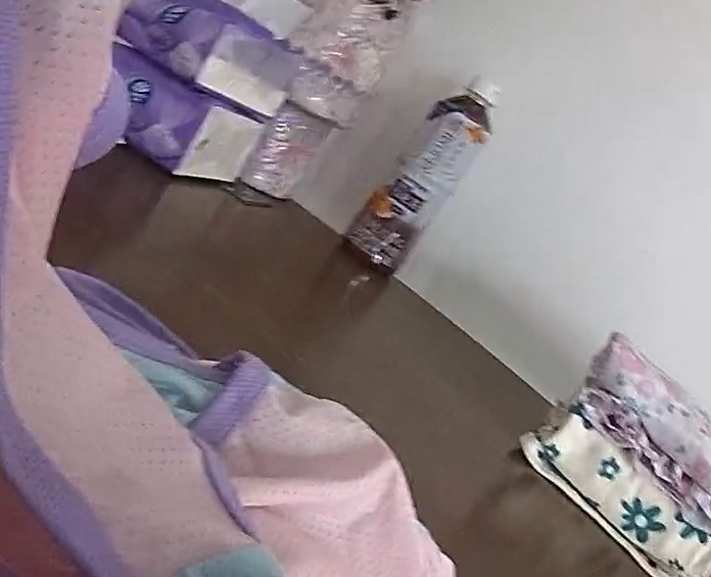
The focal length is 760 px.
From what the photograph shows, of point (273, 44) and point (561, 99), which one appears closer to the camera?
point (273, 44)

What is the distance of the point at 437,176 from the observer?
0.711 metres

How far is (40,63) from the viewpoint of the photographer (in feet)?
0.388

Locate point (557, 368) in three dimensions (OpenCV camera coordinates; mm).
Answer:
(200, 73, 735)

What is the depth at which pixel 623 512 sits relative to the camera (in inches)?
19.53

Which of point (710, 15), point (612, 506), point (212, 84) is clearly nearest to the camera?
point (612, 506)

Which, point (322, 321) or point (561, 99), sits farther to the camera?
point (561, 99)

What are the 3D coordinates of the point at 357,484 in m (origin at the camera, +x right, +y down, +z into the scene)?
(0.001, 0.059, 0.227)

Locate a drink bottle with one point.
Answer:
(426, 167)

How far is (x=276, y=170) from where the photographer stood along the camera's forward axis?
0.747 metres

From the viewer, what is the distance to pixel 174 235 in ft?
1.632

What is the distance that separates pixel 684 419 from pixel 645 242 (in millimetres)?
257

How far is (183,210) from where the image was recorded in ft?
1.827

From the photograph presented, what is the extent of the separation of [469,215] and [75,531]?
2.229 ft

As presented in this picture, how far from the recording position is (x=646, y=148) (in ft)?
2.299

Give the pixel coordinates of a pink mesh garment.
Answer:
(68, 464)

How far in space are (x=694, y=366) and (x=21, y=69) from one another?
2.284ft

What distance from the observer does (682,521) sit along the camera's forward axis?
48.2cm

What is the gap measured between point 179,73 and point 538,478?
40.8 cm
